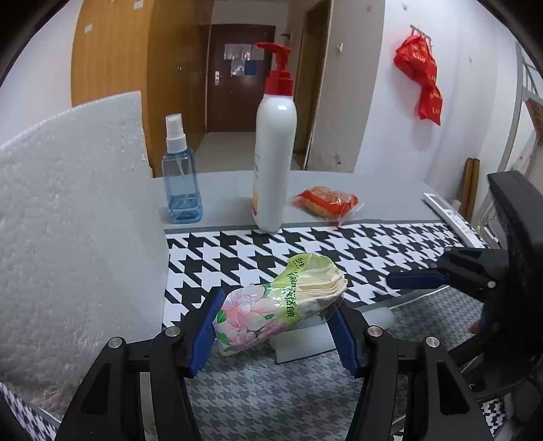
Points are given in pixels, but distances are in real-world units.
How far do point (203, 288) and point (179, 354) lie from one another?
0.371 ft

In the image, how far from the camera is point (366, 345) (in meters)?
0.070

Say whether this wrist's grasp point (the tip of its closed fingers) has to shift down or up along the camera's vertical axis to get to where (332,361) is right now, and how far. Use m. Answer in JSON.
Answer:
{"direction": "down", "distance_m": 0.061}

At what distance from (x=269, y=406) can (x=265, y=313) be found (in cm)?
8.1

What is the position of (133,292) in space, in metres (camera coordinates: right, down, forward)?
(-0.083, 0.033, 0.101)

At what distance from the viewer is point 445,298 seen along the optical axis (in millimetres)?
179

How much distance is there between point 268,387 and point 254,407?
18 mm

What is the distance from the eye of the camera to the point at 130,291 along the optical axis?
0.319 ft

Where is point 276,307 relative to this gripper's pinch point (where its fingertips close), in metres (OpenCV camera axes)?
(0.002, -0.002, -0.038)

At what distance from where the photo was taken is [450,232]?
0.944 ft

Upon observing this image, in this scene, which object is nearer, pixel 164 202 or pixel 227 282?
pixel 227 282

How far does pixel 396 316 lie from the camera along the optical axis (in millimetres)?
165

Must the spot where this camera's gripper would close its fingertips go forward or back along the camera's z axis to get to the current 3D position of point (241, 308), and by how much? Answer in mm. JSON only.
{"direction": "back", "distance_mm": 40}

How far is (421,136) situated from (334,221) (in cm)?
146.0

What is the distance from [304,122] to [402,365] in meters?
2.746

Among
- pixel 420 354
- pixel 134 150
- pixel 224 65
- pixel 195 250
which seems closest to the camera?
pixel 420 354

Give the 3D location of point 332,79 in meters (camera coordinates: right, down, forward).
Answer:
(0.477, -1.261, 1.291)

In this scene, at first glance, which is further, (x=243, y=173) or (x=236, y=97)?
(x=236, y=97)

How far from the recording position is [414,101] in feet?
2.988

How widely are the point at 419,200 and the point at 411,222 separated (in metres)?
0.116

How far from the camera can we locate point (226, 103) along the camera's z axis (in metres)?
2.924

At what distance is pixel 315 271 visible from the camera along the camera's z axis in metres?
0.103

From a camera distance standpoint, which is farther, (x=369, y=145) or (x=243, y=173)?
(x=369, y=145)

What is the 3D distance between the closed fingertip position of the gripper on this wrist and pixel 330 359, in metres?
0.074

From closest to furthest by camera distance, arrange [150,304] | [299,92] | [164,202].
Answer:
1. [150,304]
2. [164,202]
3. [299,92]

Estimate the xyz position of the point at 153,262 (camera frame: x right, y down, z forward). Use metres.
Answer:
(-0.094, 0.021, 0.145)

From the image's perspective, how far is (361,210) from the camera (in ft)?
0.969
